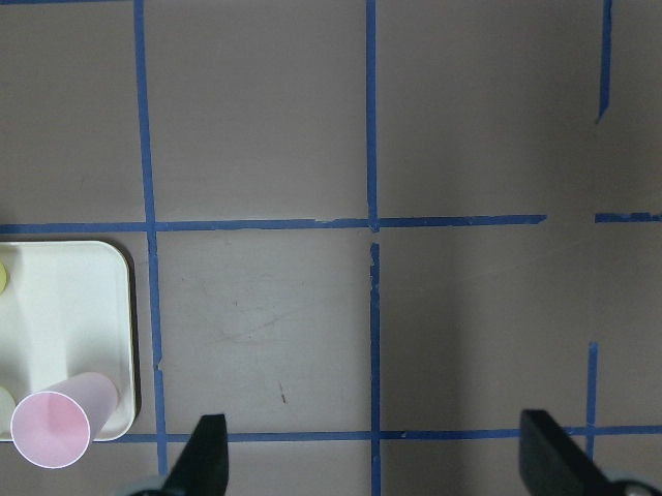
**Looking at the image, how far left or right of the fingertips is the pink cup?**
287 millimeters left

**Distance of the pink cup from the lens?**
Roughly 470 millimeters

